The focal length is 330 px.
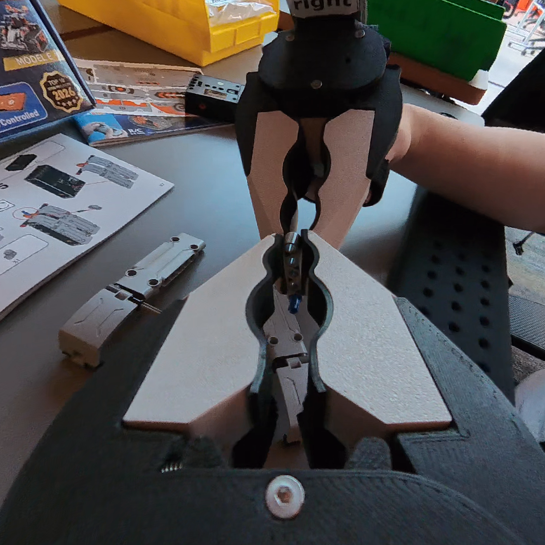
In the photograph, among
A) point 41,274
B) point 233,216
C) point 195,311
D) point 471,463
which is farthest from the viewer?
point 233,216

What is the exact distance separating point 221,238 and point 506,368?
9.21 inches

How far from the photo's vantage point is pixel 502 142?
0.953 ft

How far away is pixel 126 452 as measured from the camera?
0.06 m

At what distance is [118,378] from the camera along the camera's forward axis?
76 millimetres

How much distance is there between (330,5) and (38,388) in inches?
10.25

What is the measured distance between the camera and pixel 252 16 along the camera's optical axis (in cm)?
48.9

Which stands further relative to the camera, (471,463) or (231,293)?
(231,293)

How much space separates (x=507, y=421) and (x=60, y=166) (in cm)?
35.0

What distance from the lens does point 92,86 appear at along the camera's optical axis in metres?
0.38

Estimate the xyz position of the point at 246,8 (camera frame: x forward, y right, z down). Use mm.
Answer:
(469, -34, -376)

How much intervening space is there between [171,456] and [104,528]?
0.01 m

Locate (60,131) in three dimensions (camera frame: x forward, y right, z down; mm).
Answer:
(330, -201, -135)

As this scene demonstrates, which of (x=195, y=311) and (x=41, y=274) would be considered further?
(x=41, y=274)

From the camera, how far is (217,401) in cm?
7.0

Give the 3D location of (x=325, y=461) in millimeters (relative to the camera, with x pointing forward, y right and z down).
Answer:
(185, 30, 105)

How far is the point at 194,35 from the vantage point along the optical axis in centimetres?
45.4

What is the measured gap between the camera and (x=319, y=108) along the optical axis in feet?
0.61

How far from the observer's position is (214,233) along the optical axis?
0.28 m

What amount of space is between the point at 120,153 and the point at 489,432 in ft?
1.17

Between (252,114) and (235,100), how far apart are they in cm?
23.0

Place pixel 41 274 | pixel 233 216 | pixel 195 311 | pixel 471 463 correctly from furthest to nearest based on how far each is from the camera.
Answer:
pixel 233 216
pixel 41 274
pixel 195 311
pixel 471 463
